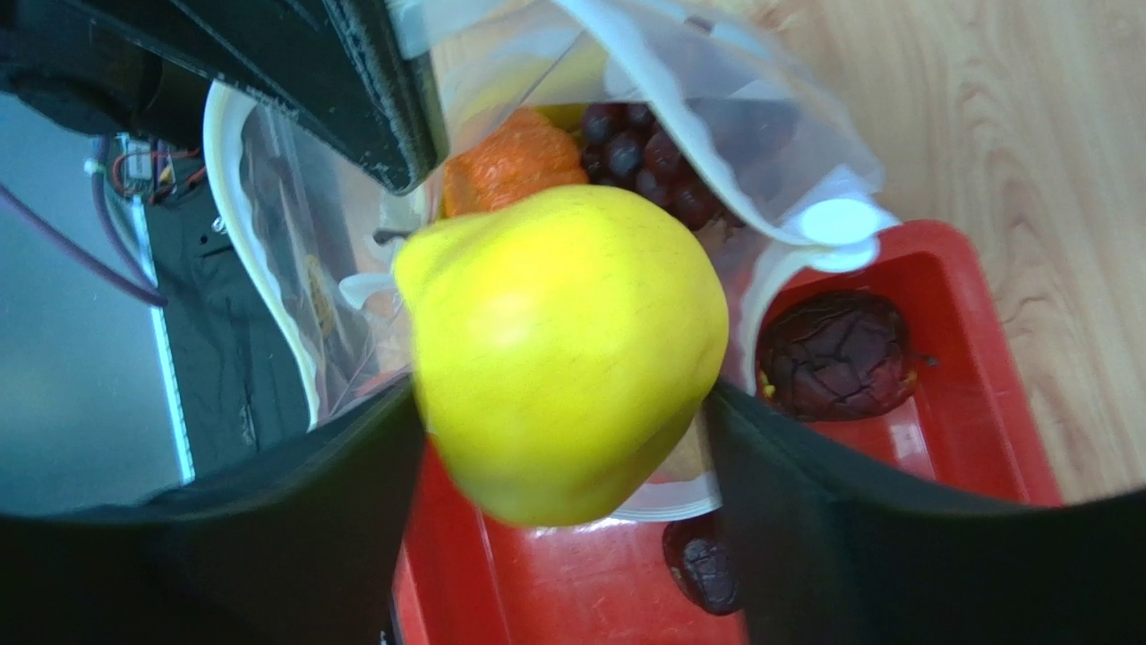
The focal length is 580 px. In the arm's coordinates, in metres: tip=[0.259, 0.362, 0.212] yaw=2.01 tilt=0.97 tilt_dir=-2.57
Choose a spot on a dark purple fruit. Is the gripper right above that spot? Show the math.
Dark purple fruit: pixel (698, 561)
Where the gripper would land: (563, 387)
Offset right in the image ≈ 0.037 m
Offset up in the image ≈ -0.090 m
Image right, in the arm's axes = (cos(yaw), sin(yaw)) = (cos(2.01), sin(2.01)) = (-0.425, 0.905)
Image up, in the arm's axes = (-sin(yaw), cos(yaw)) = (-0.905, -0.425)
Move = offset right * image right + offset up * image up = 0.037 * (-0.425, 0.905) + (-0.090) * (-0.905, -0.425) = (0.066, 0.072) m
New position = tip + move = (0.259, 0.362) + (0.066, 0.072) = (0.325, 0.434) m
Distance to move = sqrt(0.066^2 + 0.072^2) = 0.098 m
Lined up (within 0.02 m)? 0.098 >= 0.02, so no
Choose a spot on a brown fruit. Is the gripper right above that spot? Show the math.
Brown fruit: pixel (837, 365)
Where the gripper would land: (563, 387)
Offset right in the image ≈ 0.098 m
Offset up in the image ≈ 0.004 m
Image right, in the arm's axes = (cos(yaw), sin(yaw)) = (cos(2.01), sin(2.01)) = (-0.425, 0.905)
Image up, in the arm's axes = (-sin(yaw), cos(yaw)) = (-0.905, -0.425)
Move = offset right * image right + offset up * image up = 0.098 * (-0.425, 0.905) + 0.004 * (-0.905, -0.425) = (-0.045, 0.087) m
New position = tip + move = (0.259, 0.362) + (-0.045, 0.087) = (0.214, 0.449) m
Distance to move = sqrt((-0.045)^2 + 0.087^2) = 0.098 m
Lined up (within 0.02 m)? 0.098 >= 0.02, so no
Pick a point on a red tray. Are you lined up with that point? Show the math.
Red tray: pixel (503, 585)
Where the gripper would land: (563, 387)
Offset right in the image ≈ -0.078 m
Offset up in the image ≈ -0.129 m
Image right, in the arm's axes = (cos(yaw), sin(yaw)) = (cos(2.01), sin(2.01)) = (-0.425, 0.905)
Image up, in the arm's axes = (-sin(yaw), cos(yaw)) = (-0.905, -0.425)
Move = offset right * image right + offset up * image up = -0.078 * (-0.425, 0.905) + (-0.129) * (-0.905, -0.425) = (0.150, -0.016) m
New position = tip + move = (0.259, 0.362) + (0.150, -0.016) = (0.409, 0.346) m
Distance to move = sqrt(0.150^2 + (-0.016)^2) = 0.151 m
Lined up (within 0.02 m)? 0.151 >= 0.02, so no
